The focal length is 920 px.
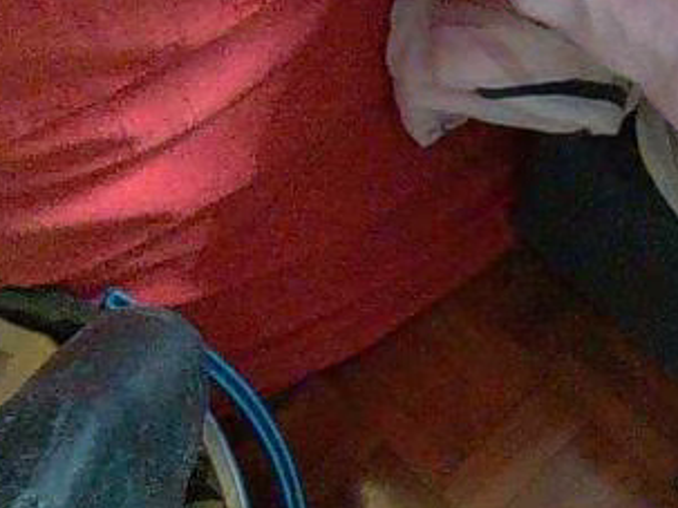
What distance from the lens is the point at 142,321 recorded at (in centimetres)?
9.5

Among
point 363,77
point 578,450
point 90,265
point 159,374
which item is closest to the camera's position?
point 159,374

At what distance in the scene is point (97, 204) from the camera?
0.379 m

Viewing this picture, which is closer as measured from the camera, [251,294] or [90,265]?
[90,265]

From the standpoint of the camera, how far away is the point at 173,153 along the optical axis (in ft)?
1.294

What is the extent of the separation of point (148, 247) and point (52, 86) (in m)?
0.155

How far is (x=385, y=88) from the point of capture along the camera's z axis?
0.500m

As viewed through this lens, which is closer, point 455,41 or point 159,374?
point 159,374

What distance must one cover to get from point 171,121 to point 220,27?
0.207 ft

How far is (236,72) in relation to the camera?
1.272ft

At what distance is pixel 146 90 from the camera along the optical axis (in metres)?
0.340

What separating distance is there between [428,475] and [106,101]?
1.484 ft

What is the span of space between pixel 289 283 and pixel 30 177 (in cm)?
22.7

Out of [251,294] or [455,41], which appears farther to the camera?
[251,294]

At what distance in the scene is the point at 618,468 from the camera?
2.200 feet

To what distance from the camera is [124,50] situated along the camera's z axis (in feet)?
0.943

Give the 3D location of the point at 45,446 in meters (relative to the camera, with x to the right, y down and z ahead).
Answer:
(-0.023, 0.015, 0.072)

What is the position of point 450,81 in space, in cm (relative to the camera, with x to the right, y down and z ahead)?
(5.6, -8.6, 45.9)

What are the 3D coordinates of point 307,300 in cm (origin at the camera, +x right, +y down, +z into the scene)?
(-2.0, 3.0, 57.7)

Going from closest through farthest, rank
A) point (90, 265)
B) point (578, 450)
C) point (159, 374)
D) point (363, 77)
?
point (159, 374), point (90, 265), point (363, 77), point (578, 450)

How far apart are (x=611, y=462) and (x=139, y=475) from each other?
65.1 cm

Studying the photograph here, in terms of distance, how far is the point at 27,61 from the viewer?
0.901 ft
